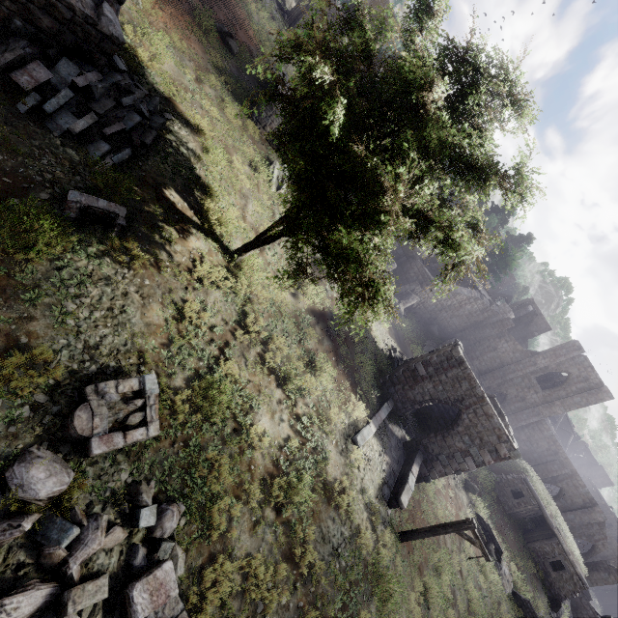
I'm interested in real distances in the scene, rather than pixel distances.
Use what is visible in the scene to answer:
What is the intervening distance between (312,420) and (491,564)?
2000 centimetres

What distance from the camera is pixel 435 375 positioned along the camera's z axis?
1700 cm

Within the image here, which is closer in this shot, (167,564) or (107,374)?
(167,564)

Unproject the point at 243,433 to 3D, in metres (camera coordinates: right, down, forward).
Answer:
(-1.96, 3.73, 9.29)

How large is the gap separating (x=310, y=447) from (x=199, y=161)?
11.9 metres

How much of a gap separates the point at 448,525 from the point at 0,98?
19922 millimetres

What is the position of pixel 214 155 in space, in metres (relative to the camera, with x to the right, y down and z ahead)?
(-3.98, -6.48, 13.08)

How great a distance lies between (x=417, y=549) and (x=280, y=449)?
10.5 metres

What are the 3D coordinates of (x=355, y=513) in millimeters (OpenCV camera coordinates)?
(1696, 7394, 11188)

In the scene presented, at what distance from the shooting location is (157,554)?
6.14 meters

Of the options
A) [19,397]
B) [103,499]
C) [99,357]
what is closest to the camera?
[19,397]

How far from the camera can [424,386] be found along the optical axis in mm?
17266

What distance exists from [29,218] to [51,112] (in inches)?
142

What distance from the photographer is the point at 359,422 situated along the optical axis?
13.8m

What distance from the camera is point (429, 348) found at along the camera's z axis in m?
30.8

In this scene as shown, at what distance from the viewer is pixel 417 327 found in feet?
105

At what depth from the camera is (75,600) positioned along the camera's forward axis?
472 centimetres

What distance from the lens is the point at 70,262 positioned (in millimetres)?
7145

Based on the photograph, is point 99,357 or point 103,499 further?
point 99,357

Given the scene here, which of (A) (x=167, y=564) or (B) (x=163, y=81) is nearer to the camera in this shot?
(A) (x=167, y=564)

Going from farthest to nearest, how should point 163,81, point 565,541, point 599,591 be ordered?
point 599,591 > point 565,541 > point 163,81

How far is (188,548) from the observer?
691 centimetres

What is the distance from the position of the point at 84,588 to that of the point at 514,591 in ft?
91.4
